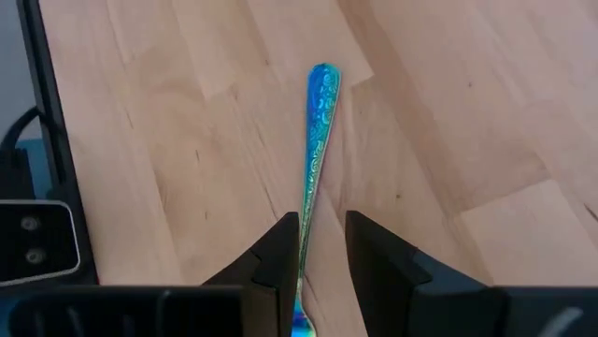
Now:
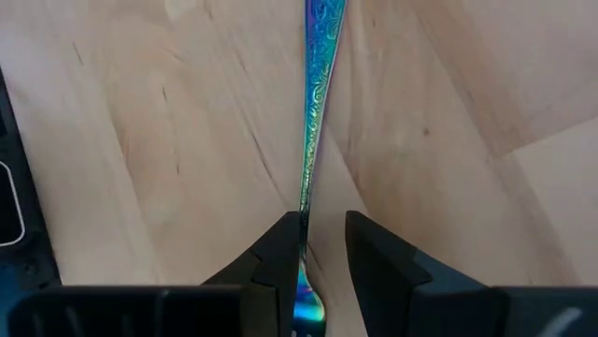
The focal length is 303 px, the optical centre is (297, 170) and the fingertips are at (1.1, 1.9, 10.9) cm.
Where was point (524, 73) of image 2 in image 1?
[470, 161]
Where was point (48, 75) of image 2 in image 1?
[103, 133]
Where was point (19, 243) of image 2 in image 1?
[75, 272]
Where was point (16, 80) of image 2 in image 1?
[77, 134]
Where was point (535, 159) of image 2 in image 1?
[477, 220]
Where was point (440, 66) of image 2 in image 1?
[409, 150]
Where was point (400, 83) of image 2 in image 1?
[379, 159]
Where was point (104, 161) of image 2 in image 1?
[145, 206]
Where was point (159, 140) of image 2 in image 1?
[191, 192]
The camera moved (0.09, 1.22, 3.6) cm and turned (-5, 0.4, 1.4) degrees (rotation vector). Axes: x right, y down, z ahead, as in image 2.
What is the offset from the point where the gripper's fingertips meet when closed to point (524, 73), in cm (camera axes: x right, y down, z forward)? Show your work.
Same point in image 1: (470, 161)
Lens distortion: small
With the camera's turn undone = (470, 161) rotated by (5, -0.4, -1.4) degrees = (468, 130)
Shift in y = 130 - 73 = 57 px
Pixels from centre = 130 - 170 = -40 px
Depth = (focal length · move down - pixels from centre · move ahead) / shift = (303 · 1.22 - (-40) · 3.6) / 57 = (369.66 - (-144)) / 57 = 513.66 / 57 = 9.0 cm
Right of the camera = (x - centre x) · depth / focal length = (524 - 297) · 9.0 / 303 = 6.7 cm
Down from the camera = (y - centre y) · depth / focal length = (73 - 170) · 9.0 / 303 = -2.9 cm
From the fingertips = (right, down, depth) - fingertips = (6.7, -2.9, 9.0) - (1.1, 1.9, 10.9) = (5.6, -4.8, -1.9) cm
Between the fingers? no
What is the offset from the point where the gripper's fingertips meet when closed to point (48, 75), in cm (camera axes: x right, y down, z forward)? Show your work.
Same point in image 1: (103, 133)
Lens distortion: small
With the camera's turn undone = (103, 133) rotated by (5, -0.4, -1.4) degrees = (96, 110)
Shift in x = 96 - 48 = 48 px
Pixels from centre = 96 - 297 = -201 px
Depth = (focal length · move right - pixels from centre · move ahead) / shift = (303 · 0.09 - (-201) · 3.6) / 48 = (27.27 - (-723.6)) / 48 = 750.87 / 48 = 15.6 cm
Right of the camera ≈ -13.0 cm
Down from the camera ≈ -4.9 cm
From the fingertips = (right, down, depth) - fingertips = (-13.0, -4.9, 15.6) - (1.1, 1.9, 10.9) = (-14.1, -6.8, 4.7) cm
Between the fingers? no
